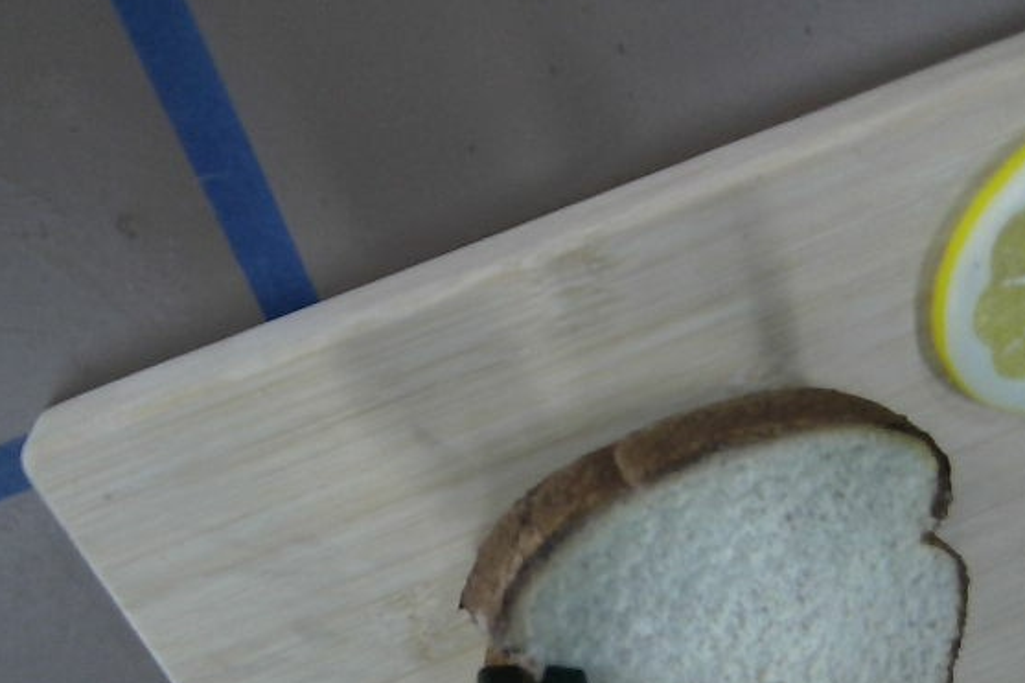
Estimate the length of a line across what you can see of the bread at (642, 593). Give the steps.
Physical span ≈ 10.0 cm
Endpoints: (467, 580), (961, 619)
Span in pixels = √((961 - 467)² + (619 - 580)²) = 496 px
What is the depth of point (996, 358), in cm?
15.9
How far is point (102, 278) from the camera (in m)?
0.140
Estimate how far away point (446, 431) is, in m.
0.148
